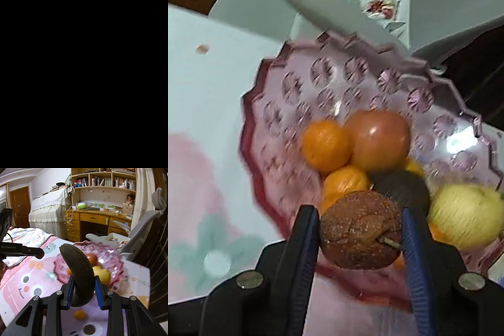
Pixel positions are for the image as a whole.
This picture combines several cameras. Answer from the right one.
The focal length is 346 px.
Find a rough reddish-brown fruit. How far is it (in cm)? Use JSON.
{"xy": [361, 230], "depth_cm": 11.0}
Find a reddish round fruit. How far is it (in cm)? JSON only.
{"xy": [378, 139], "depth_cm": 30.2}
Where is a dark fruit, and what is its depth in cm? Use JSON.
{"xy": [402, 190], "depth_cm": 28.6}
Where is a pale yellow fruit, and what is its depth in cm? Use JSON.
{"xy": [469, 210], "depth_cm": 25.5}
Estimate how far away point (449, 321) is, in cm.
6.5
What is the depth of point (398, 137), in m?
0.307
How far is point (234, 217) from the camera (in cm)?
25.9
